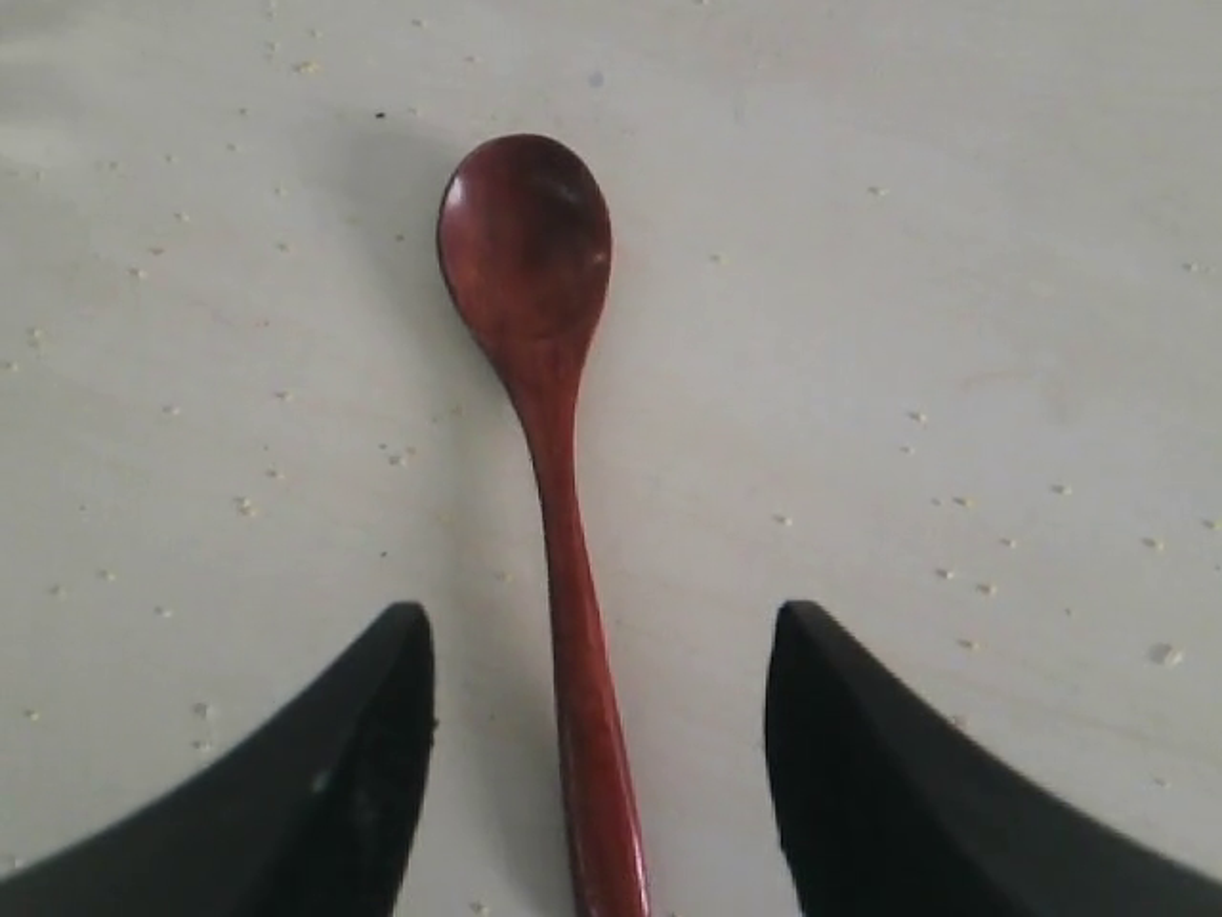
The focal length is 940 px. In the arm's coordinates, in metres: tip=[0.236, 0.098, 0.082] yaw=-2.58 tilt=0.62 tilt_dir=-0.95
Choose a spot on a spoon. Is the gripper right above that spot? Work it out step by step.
Spoon: pixel (524, 224)
Where the gripper would land: (612, 667)
Error right in the image ≈ -0.021 m
Error up in the image ≈ 0.100 m
Image right, in the arm's axes = (cos(yaw), sin(yaw)) = (cos(-2.58), sin(-2.58)) = (-0.846, -0.533)
Image up, in the arm's axes = (-sin(yaw), cos(yaw)) = (0.533, -0.846)
Move = error right × image right + error up × image up = -0.021 × (-0.846, -0.533) + 0.100 × (0.533, -0.846) = (0.071, -0.073) m
New position = tip + move = (0.236, 0.098) + (0.071, -0.073) = (0.307, 0.025) m
Distance to move = √(0.071² + (-0.073)²) = 0.102 m
Lined up (within 0.02 m)? 0.102 ≥ 0.02, so no
